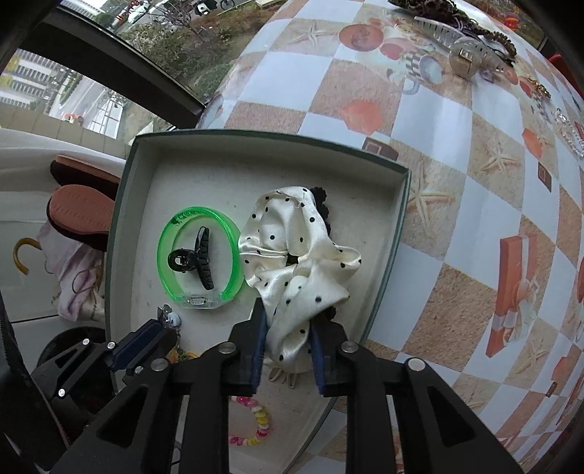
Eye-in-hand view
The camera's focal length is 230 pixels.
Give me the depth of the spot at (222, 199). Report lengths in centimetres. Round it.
Its depth is about 16 centimetres.
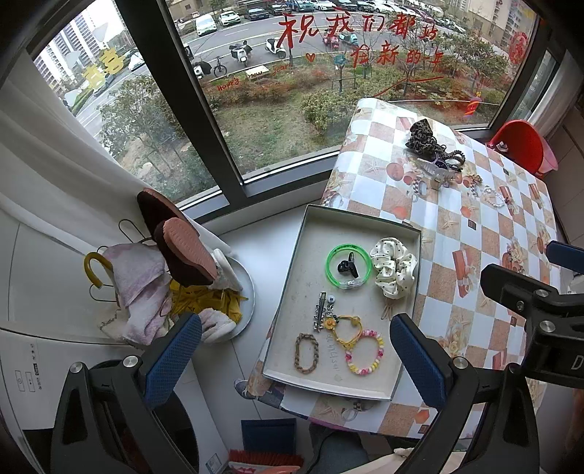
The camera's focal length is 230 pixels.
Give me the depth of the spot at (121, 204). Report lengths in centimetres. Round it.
Its depth is about 45 centimetres.
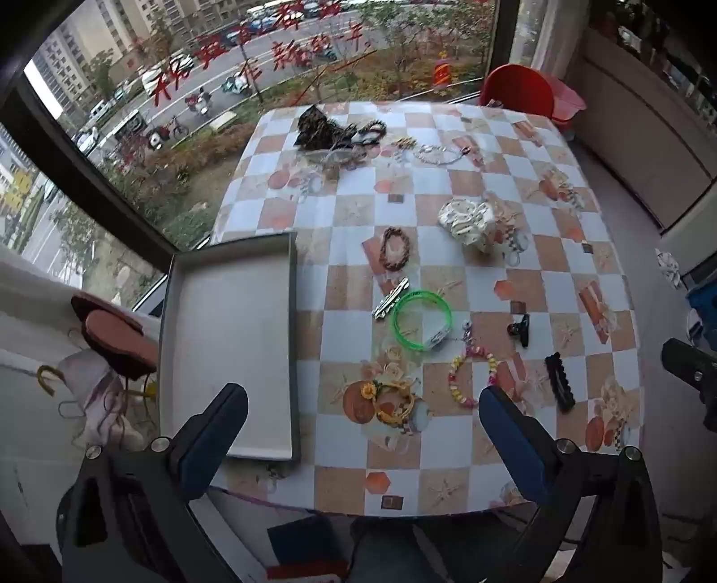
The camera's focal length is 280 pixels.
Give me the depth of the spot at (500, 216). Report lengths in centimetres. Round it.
Its depth is about 39 centimetres.
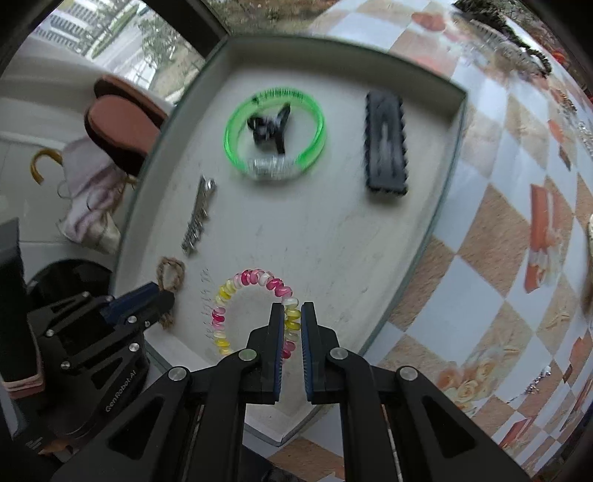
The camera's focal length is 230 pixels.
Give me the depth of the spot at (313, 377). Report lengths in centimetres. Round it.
Its depth is about 7 centimetres.
